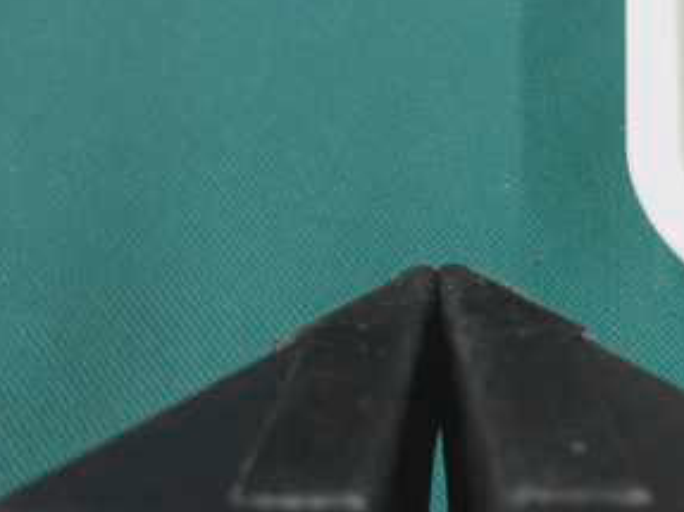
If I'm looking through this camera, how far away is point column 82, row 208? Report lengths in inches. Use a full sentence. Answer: From where the picture was taken, point column 82, row 208 is about 11.8 in away.
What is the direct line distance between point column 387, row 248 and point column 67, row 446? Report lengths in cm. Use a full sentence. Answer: Point column 67, row 446 lies at a distance from point column 387, row 248 of about 7.2 cm.
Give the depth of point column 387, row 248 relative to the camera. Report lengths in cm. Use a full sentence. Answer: In camera coordinates, point column 387, row 248 has a depth of 30.2 cm.
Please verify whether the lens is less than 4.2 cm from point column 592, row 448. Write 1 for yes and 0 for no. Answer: 0
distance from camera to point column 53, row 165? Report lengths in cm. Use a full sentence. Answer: Along the camera's viewing axis, point column 53, row 165 is 30.5 cm out.
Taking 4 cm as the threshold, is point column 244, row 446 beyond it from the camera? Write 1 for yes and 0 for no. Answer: 1
